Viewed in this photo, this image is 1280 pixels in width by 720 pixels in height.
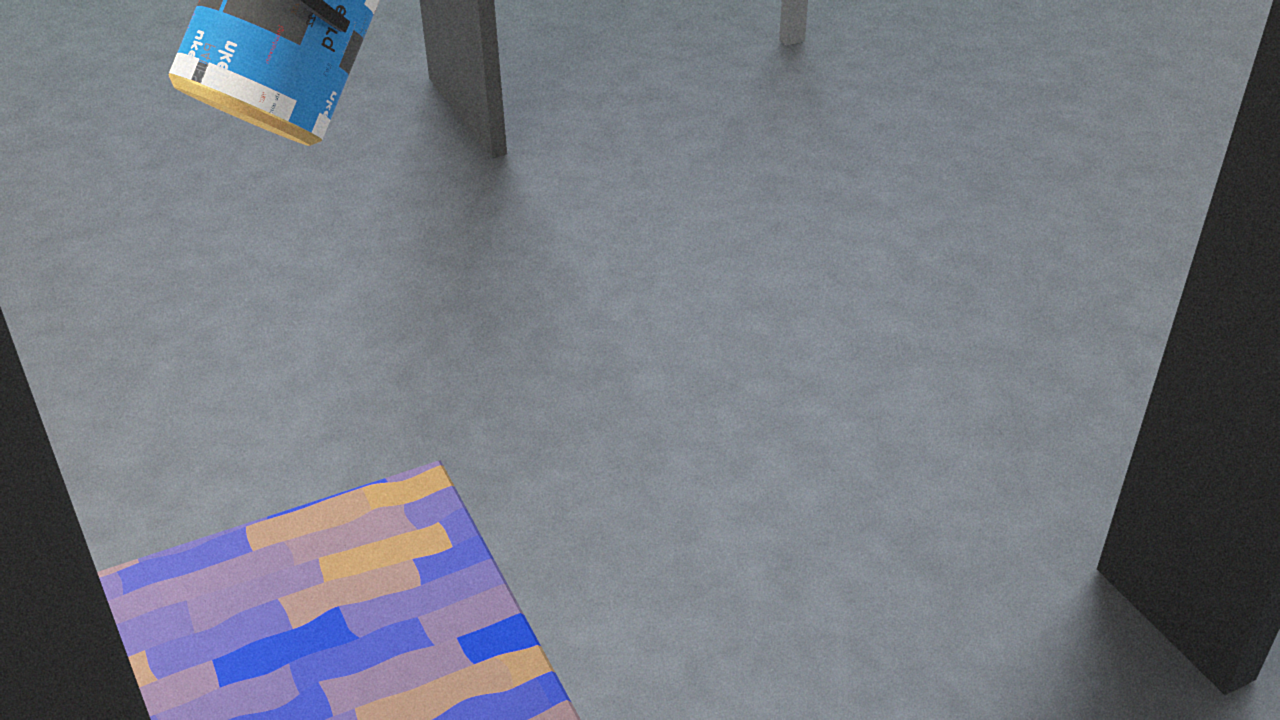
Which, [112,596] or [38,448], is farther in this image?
[112,596]

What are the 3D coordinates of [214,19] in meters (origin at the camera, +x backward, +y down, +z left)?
(-0.580, -0.152, 0.190)

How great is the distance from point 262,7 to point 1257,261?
1.195 metres

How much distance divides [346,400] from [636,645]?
0.701m

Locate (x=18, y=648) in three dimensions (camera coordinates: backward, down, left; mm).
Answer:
(-324, 72, 155)

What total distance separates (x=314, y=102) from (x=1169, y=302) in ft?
6.753

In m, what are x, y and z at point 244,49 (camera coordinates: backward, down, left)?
(-0.576, -0.138, 0.175)

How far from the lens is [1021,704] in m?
1.669

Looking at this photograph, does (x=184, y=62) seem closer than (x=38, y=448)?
No

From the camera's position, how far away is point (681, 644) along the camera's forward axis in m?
1.750

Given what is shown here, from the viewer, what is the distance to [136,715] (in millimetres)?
379

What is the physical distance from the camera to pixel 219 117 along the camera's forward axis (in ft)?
9.554

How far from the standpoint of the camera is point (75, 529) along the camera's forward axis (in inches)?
13.54

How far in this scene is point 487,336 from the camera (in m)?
2.280

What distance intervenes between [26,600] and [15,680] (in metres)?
0.023

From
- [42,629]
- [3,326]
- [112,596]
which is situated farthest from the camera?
[112,596]

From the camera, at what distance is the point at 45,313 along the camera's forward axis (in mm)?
2346

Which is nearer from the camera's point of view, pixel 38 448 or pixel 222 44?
pixel 38 448

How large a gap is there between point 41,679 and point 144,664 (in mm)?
370

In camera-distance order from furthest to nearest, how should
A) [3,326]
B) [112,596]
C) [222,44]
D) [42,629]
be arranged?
1. [112,596]
2. [222,44]
3. [42,629]
4. [3,326]

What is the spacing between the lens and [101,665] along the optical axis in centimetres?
35.5

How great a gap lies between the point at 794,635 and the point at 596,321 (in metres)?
0.761

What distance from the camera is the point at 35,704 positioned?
335 mm
